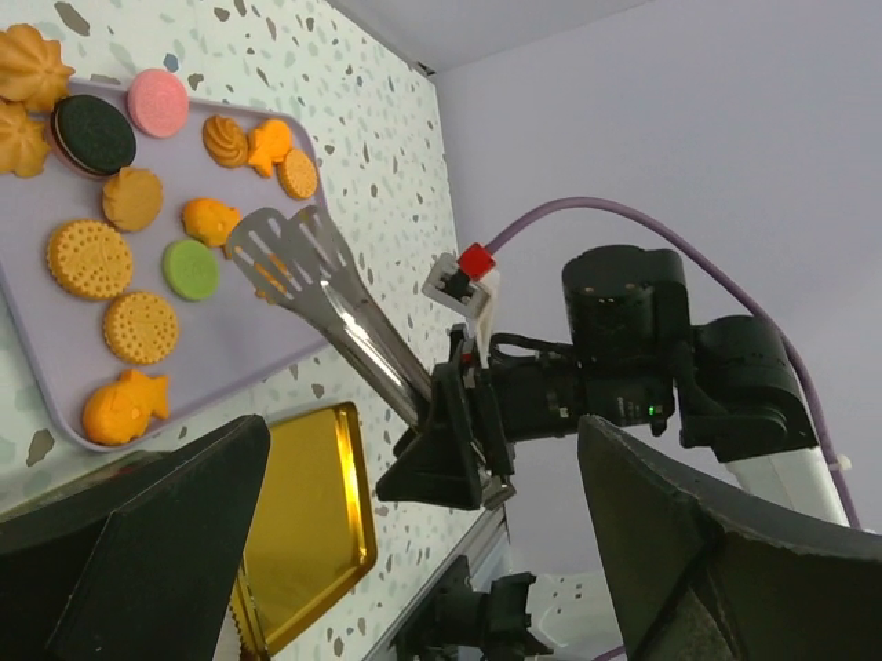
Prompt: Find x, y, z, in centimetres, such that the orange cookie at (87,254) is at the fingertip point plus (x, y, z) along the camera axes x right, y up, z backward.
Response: (-20.5, 7.2, -16.5)

